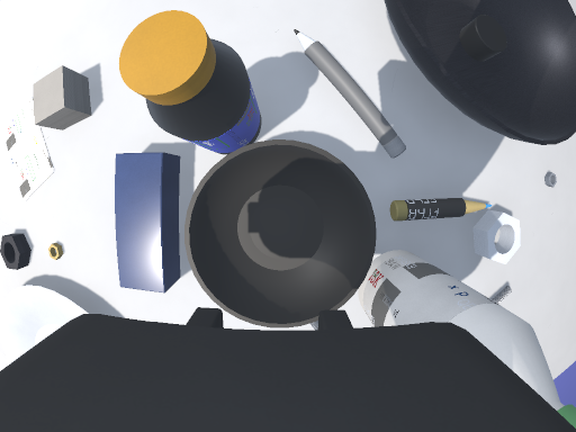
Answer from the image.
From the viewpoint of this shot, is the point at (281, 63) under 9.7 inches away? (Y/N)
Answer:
Y
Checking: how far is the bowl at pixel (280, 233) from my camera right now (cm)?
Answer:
20.1 centimetres
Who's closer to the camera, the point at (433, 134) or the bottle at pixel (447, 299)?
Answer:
the bottle at pixel (447, 299)
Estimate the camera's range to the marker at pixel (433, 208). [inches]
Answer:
7.5 inches
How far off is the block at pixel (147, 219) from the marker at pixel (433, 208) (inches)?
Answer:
7.6 inches
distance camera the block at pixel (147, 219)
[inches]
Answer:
6.6 inches
